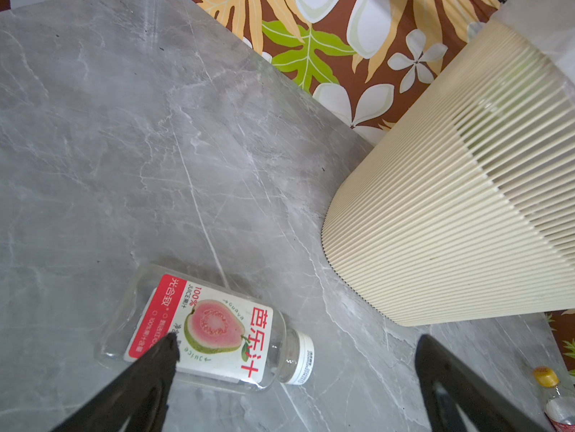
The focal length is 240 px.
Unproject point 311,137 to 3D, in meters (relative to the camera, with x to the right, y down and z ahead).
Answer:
(0.045, -0.135, 0.440)

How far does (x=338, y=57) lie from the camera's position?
1.558 ft

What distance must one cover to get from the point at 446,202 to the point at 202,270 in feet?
0.74

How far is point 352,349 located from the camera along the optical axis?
0.28 meters

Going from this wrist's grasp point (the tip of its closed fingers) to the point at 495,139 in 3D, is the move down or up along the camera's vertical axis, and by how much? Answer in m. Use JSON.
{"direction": "up", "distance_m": 0.098}

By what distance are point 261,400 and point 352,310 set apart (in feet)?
0.48

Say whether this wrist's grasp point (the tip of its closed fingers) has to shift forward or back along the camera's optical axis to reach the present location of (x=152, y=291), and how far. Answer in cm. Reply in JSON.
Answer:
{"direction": "forward", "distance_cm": 8.6}

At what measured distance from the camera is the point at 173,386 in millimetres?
191

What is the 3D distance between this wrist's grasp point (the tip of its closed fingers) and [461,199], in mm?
172

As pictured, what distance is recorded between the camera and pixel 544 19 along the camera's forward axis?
0.464 feet

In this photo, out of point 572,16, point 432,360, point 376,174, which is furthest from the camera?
point 376,174

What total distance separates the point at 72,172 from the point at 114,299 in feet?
0.39

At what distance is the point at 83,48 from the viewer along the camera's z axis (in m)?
0.29

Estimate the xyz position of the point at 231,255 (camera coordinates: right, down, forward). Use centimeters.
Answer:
(-6.0, 3.9, 26.2)

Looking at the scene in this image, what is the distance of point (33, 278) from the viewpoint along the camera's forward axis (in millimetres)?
181

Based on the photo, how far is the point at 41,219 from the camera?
0.20 m

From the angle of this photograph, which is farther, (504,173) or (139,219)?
(139,219)

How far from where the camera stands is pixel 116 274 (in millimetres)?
206

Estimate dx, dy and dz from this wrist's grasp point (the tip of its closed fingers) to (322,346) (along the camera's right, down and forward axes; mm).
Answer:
(36, 84, 170)

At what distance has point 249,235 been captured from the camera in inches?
11.15

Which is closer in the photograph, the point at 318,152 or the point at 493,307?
the point at 493,307

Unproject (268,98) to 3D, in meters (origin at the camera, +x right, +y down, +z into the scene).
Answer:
(-0.032, -0.195, 0.429)

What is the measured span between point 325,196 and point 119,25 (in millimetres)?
363

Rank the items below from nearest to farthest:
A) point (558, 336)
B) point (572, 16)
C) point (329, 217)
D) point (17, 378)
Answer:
point (572, 16), point (17, 378), point (329, 217), point (558, 336)

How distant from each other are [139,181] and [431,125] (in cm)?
28.4

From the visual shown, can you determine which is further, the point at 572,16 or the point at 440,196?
the point at 440,196

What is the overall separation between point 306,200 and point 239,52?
0.30 metres
